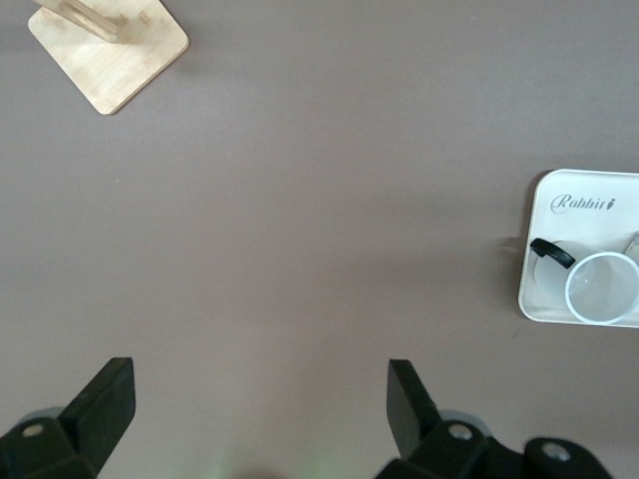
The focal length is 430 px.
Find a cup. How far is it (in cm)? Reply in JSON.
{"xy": [596, 282], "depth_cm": 58.1}
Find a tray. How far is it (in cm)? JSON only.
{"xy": [580, 205], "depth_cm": 60.0}
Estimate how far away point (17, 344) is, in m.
0.663
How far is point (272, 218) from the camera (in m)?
0.619
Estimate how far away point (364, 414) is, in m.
0.665
